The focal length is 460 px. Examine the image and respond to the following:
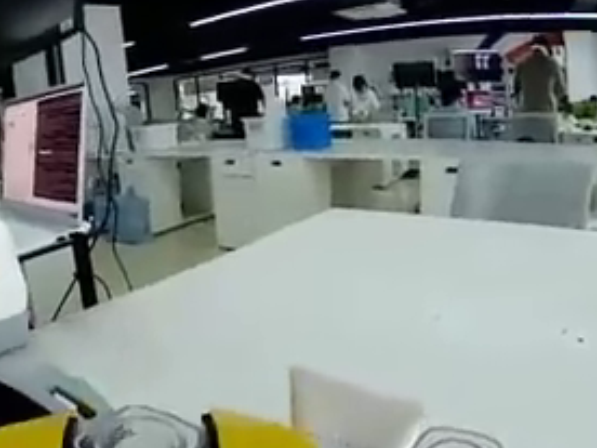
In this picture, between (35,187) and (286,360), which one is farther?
(35,187)

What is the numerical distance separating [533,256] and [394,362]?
0.493 metres

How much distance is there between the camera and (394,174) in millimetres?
4980

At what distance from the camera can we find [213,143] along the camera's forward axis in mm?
3805

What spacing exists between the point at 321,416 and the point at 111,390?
37.3 cm

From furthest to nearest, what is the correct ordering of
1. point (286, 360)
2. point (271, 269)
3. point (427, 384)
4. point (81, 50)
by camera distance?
point (81, 50)
point (271, 269)
point (286, 360)
point (427, 384)

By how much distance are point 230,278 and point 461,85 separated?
4.715m

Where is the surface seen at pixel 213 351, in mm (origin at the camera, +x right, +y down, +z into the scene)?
(-102, 162, 556)

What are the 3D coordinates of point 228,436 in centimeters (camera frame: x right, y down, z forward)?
(-1.4, 5.0, 10.0)

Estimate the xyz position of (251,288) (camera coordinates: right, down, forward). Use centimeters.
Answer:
(-7.6, 10.9, 76.2)

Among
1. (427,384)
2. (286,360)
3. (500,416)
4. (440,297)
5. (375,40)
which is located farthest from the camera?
(375,40)

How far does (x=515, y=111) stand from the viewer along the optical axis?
11.542 feet

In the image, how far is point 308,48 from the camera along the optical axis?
5.639m

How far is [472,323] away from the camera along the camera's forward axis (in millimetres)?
598

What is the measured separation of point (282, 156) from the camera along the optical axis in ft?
9.534

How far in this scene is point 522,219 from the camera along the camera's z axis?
1166 mm

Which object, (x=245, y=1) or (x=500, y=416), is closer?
(x=500, y=416)

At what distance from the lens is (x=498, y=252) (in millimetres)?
874

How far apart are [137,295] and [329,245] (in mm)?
427

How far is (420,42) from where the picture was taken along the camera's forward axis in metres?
5.430

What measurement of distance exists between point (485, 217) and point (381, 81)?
4.804 metres

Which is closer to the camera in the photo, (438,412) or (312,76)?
(438,412)

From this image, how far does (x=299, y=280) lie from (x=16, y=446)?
728 mm
